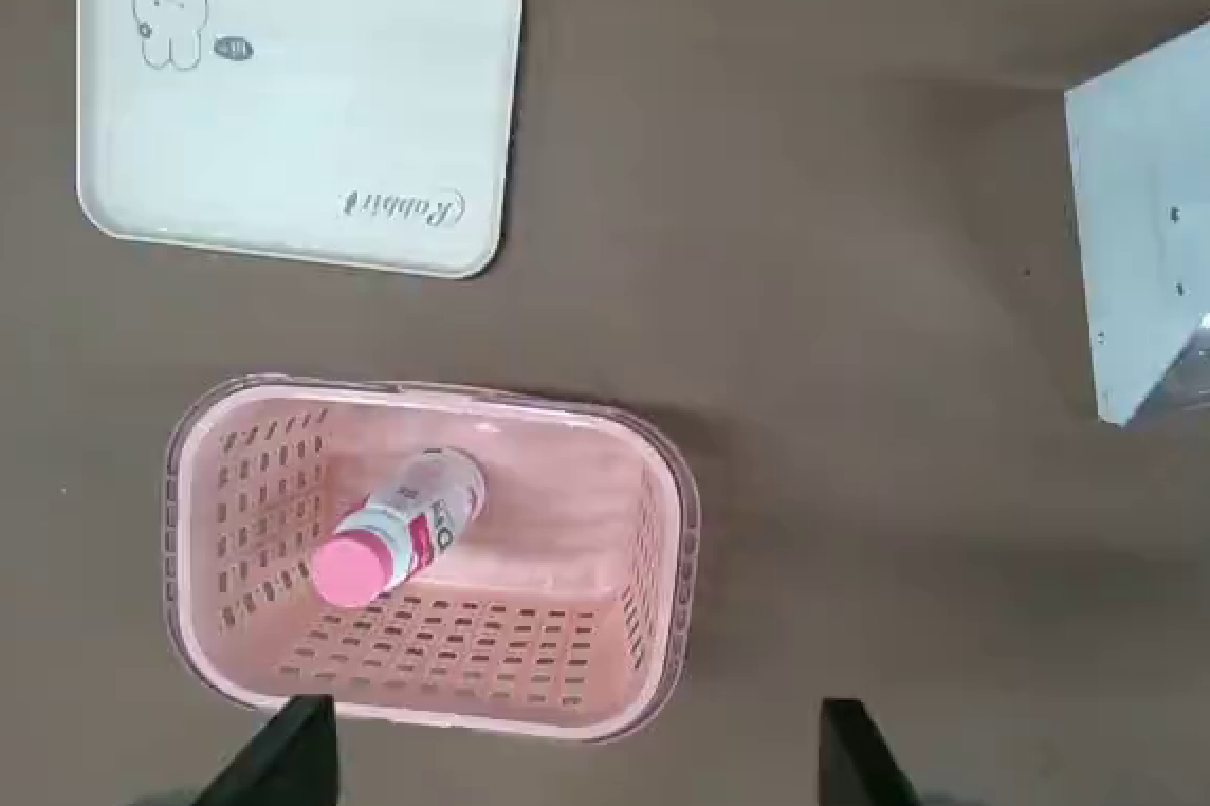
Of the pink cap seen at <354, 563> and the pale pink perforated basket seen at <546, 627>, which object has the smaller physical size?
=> The pink cap.
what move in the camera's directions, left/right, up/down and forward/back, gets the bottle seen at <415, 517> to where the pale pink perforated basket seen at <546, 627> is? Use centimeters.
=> Right: 6.4 cm, down: 9.1 cm, forward: 12.2 cm.
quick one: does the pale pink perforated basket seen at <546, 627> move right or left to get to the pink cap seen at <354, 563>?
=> Left.
